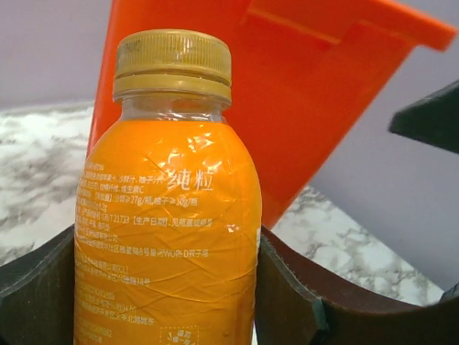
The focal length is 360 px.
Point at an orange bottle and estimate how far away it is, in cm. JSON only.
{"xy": [168, 217], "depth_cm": 9.5}
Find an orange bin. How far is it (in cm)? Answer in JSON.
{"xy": [316, 42], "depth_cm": 28.0}
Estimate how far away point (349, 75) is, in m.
0.30
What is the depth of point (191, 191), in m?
0.10
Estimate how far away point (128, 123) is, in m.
0.11
